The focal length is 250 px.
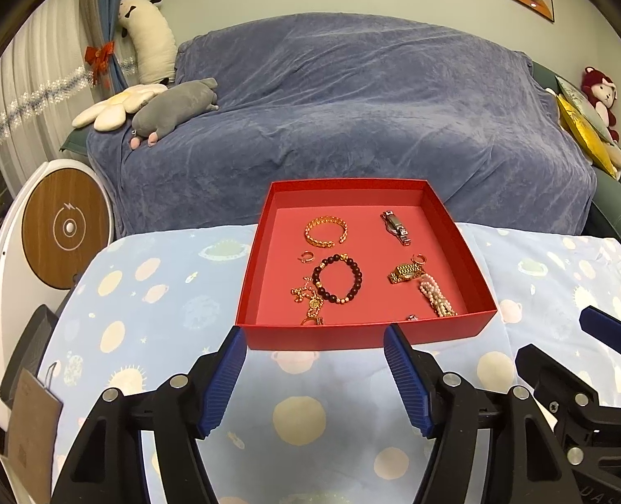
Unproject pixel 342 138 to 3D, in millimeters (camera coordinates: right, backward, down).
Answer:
(93, -704, -339)

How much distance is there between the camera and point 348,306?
0.264 metres

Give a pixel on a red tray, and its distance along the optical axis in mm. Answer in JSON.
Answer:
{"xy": [367, 337], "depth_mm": 209}

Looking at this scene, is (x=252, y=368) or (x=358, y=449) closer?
(x=358, y=449)

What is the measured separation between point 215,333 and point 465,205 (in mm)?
820

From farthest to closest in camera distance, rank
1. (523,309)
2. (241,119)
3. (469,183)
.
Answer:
(241,119), (469,183), (523,309)

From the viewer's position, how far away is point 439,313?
0.788 feet

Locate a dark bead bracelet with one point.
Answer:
[337,278]

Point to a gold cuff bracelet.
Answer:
(326, 233)

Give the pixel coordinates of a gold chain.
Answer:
(309, 296)

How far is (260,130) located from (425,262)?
0.676 meters

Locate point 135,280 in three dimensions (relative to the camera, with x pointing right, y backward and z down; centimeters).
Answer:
(-26.2, -31.5, 3.8)

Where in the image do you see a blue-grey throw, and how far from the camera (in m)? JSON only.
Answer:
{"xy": [356, 112], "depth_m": 0.765}

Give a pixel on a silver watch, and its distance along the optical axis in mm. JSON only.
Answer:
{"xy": [394, 227], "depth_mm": 338}

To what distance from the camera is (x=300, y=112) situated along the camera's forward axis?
32.65 inches

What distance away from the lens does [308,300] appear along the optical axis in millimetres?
274

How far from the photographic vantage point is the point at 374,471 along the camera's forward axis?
14.3cm

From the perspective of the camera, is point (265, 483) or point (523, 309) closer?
point (265, 483)

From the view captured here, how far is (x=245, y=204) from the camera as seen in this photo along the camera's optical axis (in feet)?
2.759

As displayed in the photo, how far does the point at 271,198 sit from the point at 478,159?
0.708 m

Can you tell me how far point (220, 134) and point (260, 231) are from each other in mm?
631

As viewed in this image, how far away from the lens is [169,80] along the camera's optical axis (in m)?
1.128

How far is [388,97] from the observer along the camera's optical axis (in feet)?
2.879
